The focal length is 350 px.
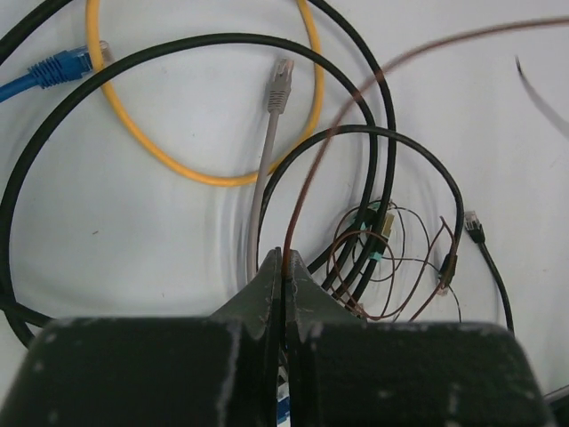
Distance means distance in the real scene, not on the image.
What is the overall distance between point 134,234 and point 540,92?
0.50m

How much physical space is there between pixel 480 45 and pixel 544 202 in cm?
21.7

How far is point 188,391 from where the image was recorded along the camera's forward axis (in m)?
0.03

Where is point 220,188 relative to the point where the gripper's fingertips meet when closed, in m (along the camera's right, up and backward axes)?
(-0.044, 0.037, -0.088)

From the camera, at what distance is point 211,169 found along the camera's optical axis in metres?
0.23

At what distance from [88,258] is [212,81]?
0.14 meters

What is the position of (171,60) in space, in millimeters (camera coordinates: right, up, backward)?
(-74, 100, -220)

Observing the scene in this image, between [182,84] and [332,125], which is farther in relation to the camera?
[332,125]

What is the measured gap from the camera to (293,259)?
0.13 meters

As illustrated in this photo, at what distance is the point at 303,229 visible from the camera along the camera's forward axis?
0.884ft

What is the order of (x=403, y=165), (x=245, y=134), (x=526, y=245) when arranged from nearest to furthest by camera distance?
(x=245, y=134) → (x=403, y=165) → (x=526, y=245)

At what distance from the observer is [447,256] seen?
1.085 feet

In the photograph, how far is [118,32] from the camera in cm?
20.6

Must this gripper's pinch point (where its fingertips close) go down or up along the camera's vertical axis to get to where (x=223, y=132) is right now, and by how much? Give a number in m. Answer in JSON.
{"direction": "up", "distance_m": 0.075}

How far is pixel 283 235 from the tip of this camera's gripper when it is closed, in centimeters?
11.1

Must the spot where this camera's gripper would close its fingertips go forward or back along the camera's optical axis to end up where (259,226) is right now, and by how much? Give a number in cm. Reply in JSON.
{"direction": "forward", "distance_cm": 8.9}

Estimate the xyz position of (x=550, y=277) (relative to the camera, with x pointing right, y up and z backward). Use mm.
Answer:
(346, -80, -451)

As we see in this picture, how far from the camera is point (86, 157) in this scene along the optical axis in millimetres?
199

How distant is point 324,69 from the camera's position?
0.28m

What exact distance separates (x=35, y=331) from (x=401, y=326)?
0.22 m

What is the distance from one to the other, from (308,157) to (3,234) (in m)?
0.20

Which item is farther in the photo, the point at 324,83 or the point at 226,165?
the point at 324,83

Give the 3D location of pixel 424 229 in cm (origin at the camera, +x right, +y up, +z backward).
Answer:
(12.5, -1.3, -31.7)

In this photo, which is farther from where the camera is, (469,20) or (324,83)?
(469,20)

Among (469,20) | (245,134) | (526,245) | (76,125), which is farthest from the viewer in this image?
(526,245)

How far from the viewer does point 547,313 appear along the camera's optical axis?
0.45 metres

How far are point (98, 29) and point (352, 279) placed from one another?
0.787ft
